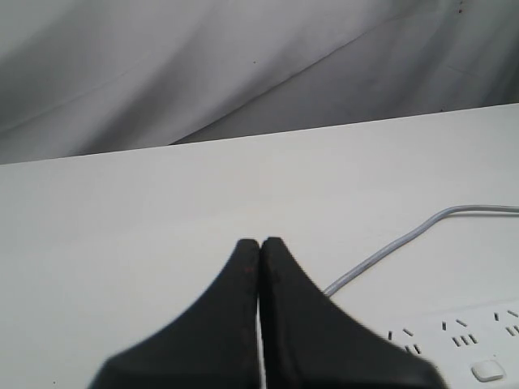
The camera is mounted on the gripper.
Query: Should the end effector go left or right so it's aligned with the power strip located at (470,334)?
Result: Hmm, right.
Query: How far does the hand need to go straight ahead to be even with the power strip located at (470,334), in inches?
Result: Approximately 4.8 inches.
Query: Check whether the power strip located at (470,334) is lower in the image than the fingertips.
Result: Yes.
